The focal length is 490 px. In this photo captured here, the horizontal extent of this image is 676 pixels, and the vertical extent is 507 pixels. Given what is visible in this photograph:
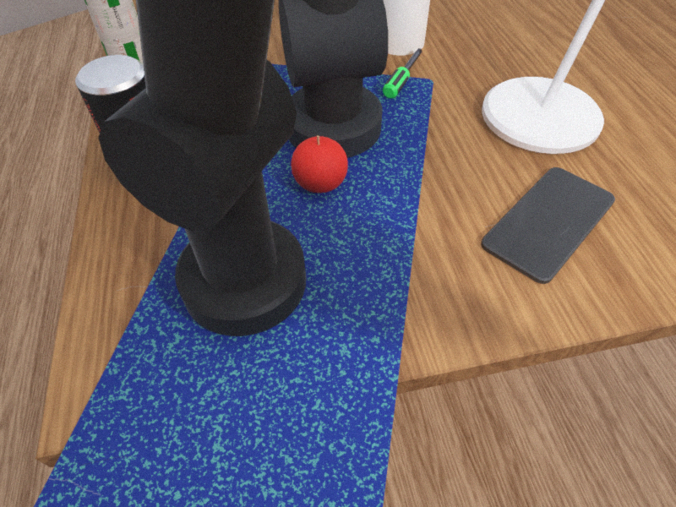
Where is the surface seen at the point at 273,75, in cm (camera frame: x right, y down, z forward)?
(-4.2, -11.6, 32.1)

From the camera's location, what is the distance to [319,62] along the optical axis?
0.484 meters

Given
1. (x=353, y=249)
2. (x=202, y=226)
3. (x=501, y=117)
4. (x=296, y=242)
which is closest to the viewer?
(x=202, y=226)

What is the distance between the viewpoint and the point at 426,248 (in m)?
0.492

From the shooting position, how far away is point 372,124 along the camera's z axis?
0.561 m

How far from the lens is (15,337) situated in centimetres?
138.1

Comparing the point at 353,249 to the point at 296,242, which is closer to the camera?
the point at 296,242

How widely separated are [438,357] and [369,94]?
0.337 m

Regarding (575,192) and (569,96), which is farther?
(569,96)

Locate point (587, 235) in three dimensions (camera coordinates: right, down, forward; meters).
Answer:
(0.253, -0.018, 0.497)

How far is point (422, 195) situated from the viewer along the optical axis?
53.8cm

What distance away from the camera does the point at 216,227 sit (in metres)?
0.352

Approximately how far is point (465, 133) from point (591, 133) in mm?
144

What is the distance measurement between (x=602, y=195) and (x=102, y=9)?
1.986 feet

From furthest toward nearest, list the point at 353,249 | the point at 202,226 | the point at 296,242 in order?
the point at 353,249 → the point at 296,242 → the point at 202,226

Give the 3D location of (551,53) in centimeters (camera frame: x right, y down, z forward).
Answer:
(31.1, -29.2, 71.7)

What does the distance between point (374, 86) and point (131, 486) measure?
541 millimetres

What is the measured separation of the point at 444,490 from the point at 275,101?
1.068 meters

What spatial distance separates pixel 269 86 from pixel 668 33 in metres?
0.736

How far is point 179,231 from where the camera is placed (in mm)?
507

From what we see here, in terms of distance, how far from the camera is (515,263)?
470 mm

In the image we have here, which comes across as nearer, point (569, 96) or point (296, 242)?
point (296, 242)

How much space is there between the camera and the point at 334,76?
19.99 inches
